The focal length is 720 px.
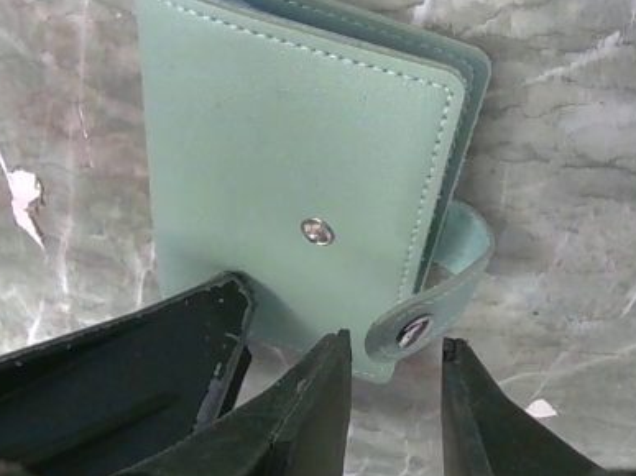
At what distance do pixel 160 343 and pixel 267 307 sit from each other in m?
0.034

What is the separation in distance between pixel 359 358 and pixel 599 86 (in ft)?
0.340

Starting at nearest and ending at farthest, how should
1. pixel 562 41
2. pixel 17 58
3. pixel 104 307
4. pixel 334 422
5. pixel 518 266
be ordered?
pixel 334 422, pixel 562 41, pixel 518 266, pixel 17 58, pixel 104 307

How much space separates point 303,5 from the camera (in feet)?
0.523

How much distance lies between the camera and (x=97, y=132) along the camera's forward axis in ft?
0.692

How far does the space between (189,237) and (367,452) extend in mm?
115

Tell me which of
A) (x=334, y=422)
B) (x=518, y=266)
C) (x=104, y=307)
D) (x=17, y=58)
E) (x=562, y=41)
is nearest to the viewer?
(x=334, y=422)

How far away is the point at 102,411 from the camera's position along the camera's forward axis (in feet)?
0.566

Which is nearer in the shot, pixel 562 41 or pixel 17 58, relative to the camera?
pixel 562 41

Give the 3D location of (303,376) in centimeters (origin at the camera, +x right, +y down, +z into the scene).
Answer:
(-0.2, 2.2, 11.4)

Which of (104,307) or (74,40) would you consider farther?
(104,307)

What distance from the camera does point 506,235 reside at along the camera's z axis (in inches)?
6.97

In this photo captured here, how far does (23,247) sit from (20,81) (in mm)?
71

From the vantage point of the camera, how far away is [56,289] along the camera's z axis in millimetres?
270

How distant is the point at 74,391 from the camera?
0.559ft

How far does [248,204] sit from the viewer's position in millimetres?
180

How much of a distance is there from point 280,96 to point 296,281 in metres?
0.056

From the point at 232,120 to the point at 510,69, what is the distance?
0.062 m

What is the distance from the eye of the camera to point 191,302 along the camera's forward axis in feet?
0.617

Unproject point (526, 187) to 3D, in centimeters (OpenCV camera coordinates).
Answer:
(5.0, -1.2, 16.6)

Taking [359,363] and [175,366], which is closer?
[175,366]

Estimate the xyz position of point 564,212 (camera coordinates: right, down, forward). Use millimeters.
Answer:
(60, -6, 167)

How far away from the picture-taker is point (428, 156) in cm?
14.7
